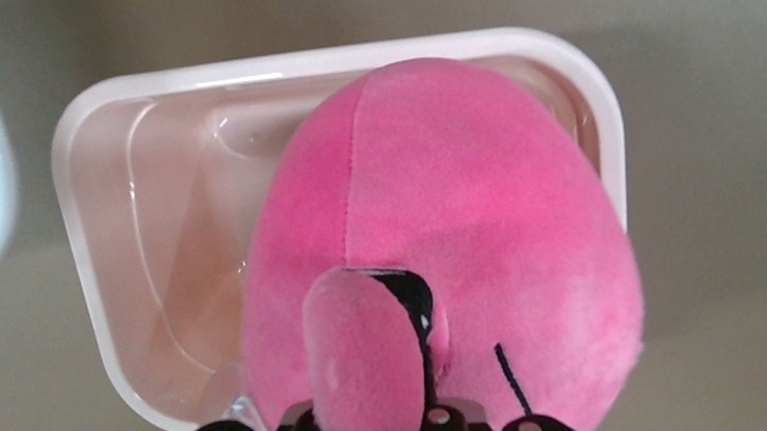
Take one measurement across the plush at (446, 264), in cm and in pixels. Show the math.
Actual span ≈ 14.7 cm
Opposite edges: (241, 341), (610, 204)
Span in the image = sqrt((610 - 241)^2 + (341 - 204)^2) = 394 px
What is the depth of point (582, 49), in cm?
39.7
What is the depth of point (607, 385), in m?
0.203
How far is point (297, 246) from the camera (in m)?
0.187
